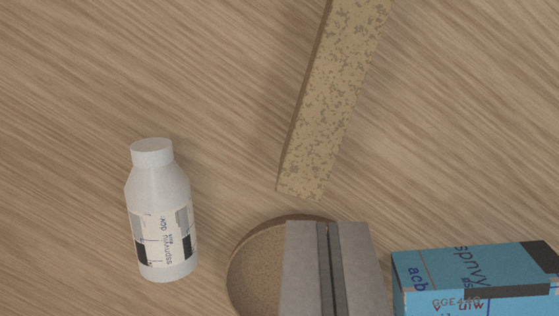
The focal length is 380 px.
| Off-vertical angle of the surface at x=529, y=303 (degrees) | 90 |
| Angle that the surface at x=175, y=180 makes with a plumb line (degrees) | 21 |
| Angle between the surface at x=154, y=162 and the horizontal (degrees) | 25 |
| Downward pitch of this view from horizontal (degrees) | 66 |
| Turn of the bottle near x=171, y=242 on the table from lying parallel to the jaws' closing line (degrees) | 89 |
